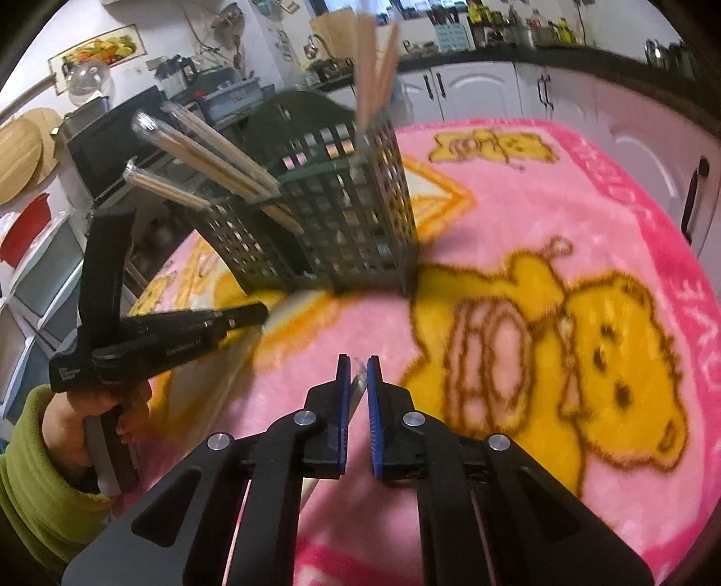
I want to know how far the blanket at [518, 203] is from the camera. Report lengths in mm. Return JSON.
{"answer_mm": 237}
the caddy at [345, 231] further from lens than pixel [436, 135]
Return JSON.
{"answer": false}
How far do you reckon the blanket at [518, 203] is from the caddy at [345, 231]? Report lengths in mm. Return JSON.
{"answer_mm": 188}
